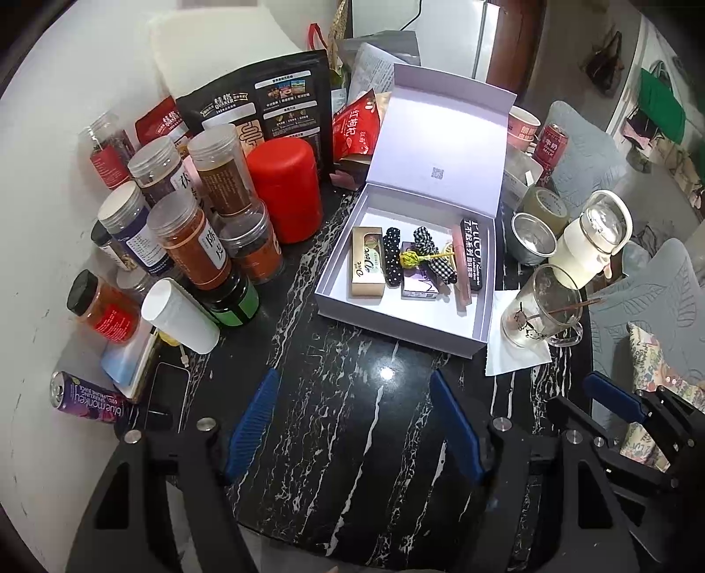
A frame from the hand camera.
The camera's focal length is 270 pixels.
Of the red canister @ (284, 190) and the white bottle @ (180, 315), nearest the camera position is the white bottle.
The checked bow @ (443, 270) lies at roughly 35.5 cm from the camera.
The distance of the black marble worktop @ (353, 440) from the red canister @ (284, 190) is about 33.4 cm.
